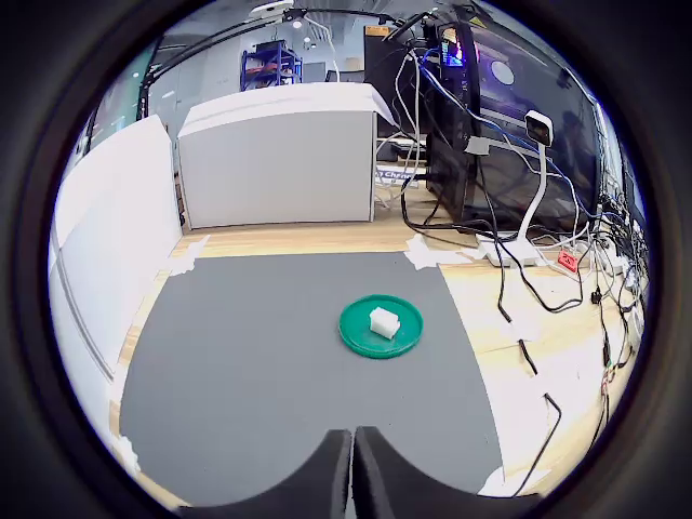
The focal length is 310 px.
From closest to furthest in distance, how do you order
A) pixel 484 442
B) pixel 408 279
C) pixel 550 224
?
pixel 484 442 < pixel 408 279 < pixel 550 224

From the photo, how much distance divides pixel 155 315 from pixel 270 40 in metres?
4.83

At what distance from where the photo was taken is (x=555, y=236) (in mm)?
478

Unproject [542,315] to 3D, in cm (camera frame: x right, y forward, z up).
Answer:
(25.2, 31.1, -6.2)

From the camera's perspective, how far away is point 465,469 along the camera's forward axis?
165 mm

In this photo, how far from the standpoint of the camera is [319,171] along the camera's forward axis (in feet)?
1.48

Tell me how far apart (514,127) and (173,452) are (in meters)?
0.64

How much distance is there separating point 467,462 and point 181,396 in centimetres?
27.1

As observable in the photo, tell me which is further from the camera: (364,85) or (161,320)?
(364,85)

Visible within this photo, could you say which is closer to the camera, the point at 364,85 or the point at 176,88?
the point at 364,85

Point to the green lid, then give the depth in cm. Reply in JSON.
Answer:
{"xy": [401, 340], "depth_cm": 29.5}

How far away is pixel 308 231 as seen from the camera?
481mm

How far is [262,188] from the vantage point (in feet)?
1.53

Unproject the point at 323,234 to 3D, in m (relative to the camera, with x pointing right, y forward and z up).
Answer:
(-0.039, 0.474, 0.052)

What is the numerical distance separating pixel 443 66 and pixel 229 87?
14.406ft

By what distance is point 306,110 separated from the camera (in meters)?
0.39

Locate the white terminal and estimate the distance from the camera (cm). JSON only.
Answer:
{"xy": [383, 321], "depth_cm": 30.2}

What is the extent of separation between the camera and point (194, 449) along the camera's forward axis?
17.4cm

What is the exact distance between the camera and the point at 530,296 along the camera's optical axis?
34.3 cm
